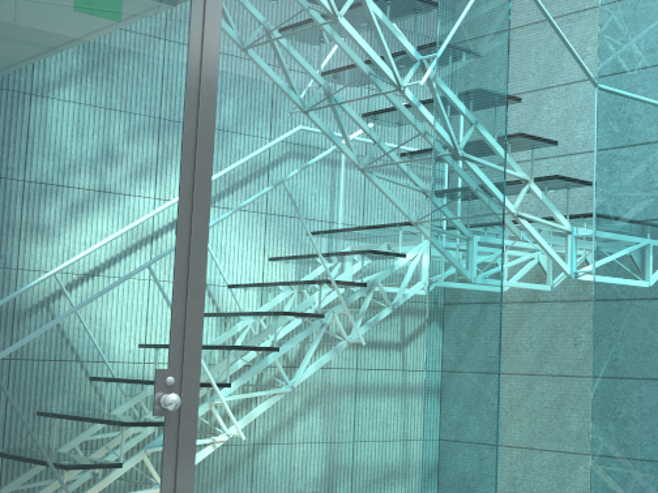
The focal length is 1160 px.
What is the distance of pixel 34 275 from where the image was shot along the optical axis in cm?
338

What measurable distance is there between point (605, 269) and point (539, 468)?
0.88m

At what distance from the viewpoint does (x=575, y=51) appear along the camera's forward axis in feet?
15.9

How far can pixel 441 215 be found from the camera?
4244 millimetres

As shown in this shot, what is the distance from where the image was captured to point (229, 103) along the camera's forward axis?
12.4ft

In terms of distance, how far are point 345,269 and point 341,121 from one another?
1.70 ft

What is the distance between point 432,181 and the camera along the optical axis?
4.30 m

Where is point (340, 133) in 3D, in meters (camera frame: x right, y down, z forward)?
(0.04, -0.39, 4.06)

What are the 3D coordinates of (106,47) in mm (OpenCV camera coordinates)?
(-660, -596, 3550)

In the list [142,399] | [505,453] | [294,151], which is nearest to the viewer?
[142,399]

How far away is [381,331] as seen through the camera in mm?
4125

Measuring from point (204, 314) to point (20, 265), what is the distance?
1.97 ft

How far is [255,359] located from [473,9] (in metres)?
1.51

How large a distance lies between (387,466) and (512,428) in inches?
25.3

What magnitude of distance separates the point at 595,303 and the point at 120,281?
85.2 inches

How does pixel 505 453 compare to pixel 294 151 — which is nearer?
pixel 294 151

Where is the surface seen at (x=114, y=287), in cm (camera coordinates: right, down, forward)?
(-63, 12, 353)

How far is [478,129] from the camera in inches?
163

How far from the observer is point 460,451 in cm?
405

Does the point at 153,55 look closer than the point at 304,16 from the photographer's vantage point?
Yes

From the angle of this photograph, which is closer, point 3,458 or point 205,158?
point 3,458

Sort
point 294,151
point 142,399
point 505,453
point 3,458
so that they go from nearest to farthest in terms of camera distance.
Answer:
point 3,458 < point 142,399 < point 294,151 < point 505,453

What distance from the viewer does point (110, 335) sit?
351 cm
